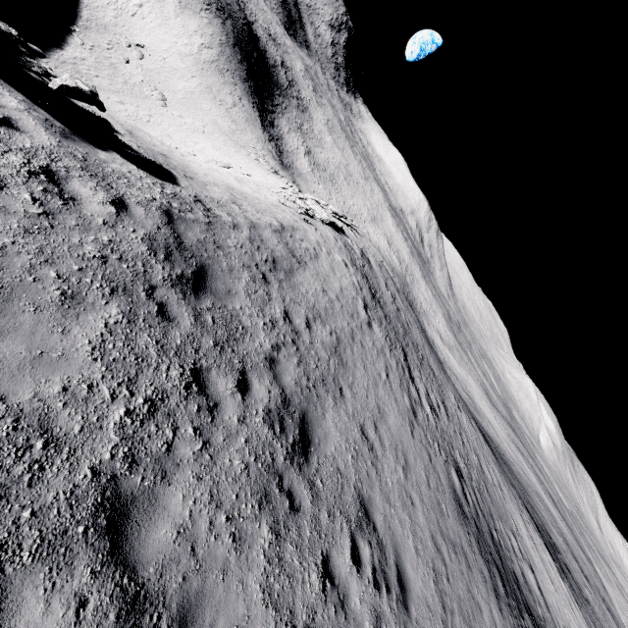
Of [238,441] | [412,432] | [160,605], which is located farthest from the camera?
[412,432]

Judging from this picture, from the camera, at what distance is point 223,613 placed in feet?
12.7

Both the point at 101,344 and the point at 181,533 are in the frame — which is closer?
the point at 181,533

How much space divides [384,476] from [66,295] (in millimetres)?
8758

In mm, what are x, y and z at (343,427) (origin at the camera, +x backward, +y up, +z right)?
(-8578, -3096, 818)

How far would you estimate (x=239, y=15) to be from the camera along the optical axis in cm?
7031

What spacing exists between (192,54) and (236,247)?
6587 cm

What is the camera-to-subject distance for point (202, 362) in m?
5.60

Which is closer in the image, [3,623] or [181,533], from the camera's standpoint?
[3,623]

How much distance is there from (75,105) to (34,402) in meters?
9.11

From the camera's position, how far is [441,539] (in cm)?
1015

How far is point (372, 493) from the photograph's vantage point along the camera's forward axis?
8.10 metres

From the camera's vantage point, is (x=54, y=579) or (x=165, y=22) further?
(x=165, y=22)

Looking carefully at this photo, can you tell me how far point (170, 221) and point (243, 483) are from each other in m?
5.52

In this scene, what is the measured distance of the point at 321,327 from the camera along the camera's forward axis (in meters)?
10.7

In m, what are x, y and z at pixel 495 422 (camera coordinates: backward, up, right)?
(-68.25, -23.57, 39.35)

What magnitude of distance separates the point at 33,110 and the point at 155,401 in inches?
254

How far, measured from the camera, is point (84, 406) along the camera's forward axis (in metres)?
3.76

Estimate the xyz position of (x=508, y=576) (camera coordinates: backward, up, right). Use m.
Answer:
(-14.09, -11.78, 8.74)

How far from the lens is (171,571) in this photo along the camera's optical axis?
12.0 feet

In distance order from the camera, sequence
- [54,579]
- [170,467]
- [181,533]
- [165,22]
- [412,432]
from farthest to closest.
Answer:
[165,22] → [412,432] → [170,467] → [181,533] → [54,579]

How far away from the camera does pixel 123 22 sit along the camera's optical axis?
159 ft

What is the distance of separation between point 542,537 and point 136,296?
3874 centimetres
